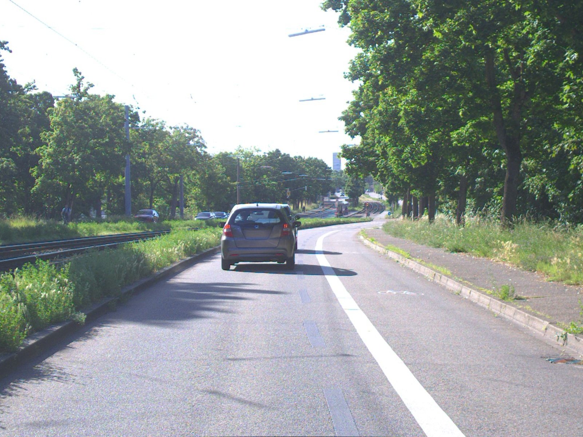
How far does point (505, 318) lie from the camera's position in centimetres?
1703

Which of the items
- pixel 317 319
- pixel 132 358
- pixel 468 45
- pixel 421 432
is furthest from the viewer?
pixel 468 45

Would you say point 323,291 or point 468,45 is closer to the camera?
point 323,291

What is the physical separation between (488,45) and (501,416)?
24.7 metres

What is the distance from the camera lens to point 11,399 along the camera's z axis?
9.57 meters

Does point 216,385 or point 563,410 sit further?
point 216,385

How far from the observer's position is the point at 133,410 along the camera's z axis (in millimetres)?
8942

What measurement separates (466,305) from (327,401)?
994cm

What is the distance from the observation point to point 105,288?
17.4 m

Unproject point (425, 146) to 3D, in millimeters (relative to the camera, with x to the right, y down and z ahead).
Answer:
(5125, -2738, 47766)

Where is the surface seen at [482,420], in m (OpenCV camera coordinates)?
(1.33, 1.40, 8.70)

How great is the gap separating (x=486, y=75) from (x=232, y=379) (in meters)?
28.2

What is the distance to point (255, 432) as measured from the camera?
817 centimetres

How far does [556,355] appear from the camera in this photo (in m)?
13.0

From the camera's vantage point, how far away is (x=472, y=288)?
2182 cm

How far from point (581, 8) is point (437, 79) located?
12583 millimetres

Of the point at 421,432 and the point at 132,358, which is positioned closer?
the point at 421,432

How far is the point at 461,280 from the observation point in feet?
76.6

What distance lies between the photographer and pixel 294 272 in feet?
86.9

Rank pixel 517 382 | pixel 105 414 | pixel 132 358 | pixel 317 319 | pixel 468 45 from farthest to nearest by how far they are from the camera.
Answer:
1. pixel 468 45
2. pixel 317 319
3. pixel 132 358
4. pixel 517 382
5. pixel 105 414

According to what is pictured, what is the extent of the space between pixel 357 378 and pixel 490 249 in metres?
22.8

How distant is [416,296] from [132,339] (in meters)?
8.08

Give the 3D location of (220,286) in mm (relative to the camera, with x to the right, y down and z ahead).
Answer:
(-1279, 1219, 22622)
